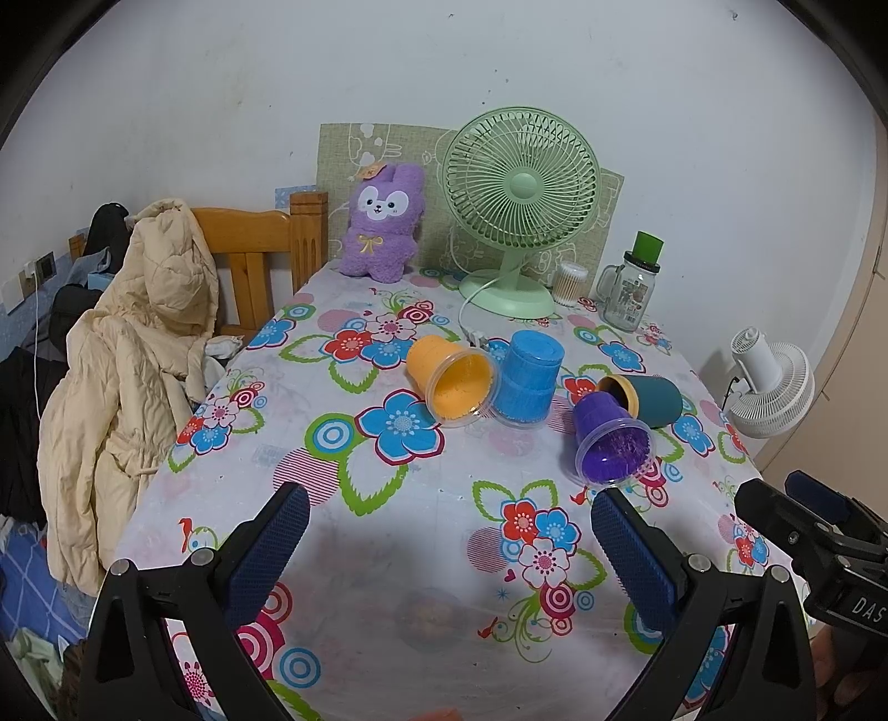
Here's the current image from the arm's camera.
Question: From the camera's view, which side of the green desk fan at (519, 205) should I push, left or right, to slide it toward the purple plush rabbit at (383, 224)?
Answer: right

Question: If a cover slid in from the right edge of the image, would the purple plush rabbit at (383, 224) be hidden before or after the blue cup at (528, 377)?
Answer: after

